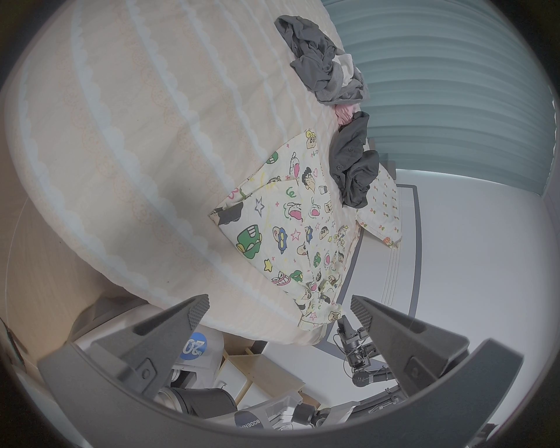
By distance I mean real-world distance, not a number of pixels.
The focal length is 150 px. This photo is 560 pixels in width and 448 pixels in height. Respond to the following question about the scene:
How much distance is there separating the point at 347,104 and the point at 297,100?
10.83 inches

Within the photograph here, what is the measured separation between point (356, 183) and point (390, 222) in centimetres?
59.0

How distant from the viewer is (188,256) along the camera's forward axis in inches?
6.17

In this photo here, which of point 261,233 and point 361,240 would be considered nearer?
point 261,233

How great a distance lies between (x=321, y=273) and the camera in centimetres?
47.8

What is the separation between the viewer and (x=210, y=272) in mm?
182

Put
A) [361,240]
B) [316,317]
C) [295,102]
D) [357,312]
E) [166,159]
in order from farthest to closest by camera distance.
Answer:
[361,240] → [316,317] → [295,102] → [166,159] → [357,312]

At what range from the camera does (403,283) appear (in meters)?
0.699

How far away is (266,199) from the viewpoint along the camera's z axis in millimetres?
221

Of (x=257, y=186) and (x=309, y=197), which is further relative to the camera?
(x=309, y=197)

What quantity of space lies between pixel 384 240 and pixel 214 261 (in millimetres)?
1032

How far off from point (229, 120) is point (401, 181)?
1648 millimetres

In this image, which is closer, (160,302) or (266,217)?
(160,302)

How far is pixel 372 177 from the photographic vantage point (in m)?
0.489

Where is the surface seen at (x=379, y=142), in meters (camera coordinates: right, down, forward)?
(1.039, -0.853, 1.288)

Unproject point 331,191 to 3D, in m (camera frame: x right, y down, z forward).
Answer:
(0.167, -0.106, 0.468)

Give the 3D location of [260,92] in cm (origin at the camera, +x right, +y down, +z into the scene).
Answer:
(-3.1, -21.0, 19.3)

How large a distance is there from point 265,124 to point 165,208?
193 millimetres

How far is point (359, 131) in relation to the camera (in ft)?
1.420

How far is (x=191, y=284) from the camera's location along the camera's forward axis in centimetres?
16.3

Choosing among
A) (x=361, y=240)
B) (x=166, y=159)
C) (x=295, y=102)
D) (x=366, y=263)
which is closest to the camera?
(x=166, y=159)

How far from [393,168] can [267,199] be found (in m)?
1.674

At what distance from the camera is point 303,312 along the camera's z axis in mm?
409
